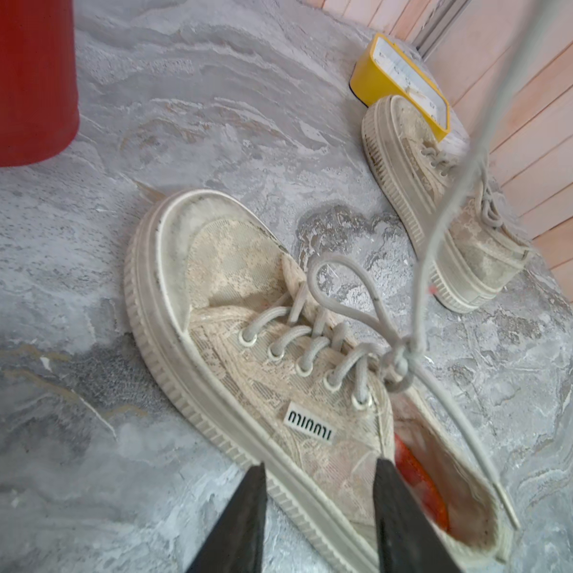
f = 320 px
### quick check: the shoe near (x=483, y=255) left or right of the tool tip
right

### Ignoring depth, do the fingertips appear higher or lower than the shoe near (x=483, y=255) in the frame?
lower

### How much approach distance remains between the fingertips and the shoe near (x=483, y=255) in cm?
~22.3 cm

